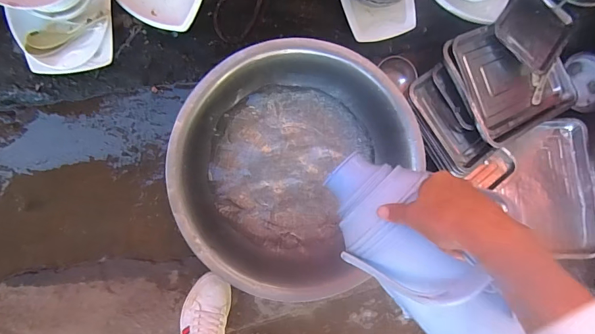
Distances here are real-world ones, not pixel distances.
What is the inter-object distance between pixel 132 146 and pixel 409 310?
2.457ft

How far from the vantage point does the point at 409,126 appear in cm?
87.4

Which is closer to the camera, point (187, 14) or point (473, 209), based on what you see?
point (473, 209)

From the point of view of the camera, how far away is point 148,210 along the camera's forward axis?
36.97 inches

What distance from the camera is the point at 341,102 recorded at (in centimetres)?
99.1

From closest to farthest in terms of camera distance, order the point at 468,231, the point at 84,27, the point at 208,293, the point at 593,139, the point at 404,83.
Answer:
the point at 468,231 → the point at 84,27 → the point at 208,293 → the point at 404,83 → the point at 593,139

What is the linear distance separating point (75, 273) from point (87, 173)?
0.817 feet

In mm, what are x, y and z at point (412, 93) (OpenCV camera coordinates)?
(280, -181, 919)

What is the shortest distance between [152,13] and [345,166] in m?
0.600

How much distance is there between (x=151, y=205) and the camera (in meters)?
0.941

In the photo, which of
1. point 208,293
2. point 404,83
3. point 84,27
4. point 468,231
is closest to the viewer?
point 468,231

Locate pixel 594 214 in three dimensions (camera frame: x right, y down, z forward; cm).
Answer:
(83.8, 13.5, 106.5)

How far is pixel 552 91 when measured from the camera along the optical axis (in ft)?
3.581

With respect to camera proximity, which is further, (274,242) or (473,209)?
(274,242)

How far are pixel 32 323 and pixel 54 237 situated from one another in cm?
20.2

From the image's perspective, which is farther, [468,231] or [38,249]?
[38,249]

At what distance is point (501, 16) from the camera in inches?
40.11

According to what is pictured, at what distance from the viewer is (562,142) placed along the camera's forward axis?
1124 mm

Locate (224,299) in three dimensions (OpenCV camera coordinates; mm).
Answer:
(-177, 322, 916)

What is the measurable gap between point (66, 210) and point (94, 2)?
49.7 centimetres

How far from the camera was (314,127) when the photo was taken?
994mm

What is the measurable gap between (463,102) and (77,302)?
1.066 m

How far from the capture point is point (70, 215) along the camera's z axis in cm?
93.4
